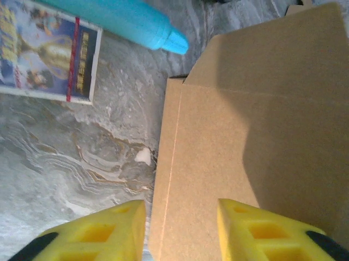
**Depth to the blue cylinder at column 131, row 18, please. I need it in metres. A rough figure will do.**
I'd say 0.17 metres.

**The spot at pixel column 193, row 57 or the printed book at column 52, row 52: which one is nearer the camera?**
The printed book at column 52, row 52 is closer to the camera.

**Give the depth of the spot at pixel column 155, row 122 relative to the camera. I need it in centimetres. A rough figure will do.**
It's roughly 23 centimetres from the lens.

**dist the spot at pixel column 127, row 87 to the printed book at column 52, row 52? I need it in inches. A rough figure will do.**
3 inches

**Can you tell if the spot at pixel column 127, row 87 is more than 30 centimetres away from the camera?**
No.

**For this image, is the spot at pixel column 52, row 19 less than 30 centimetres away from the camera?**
Yes.

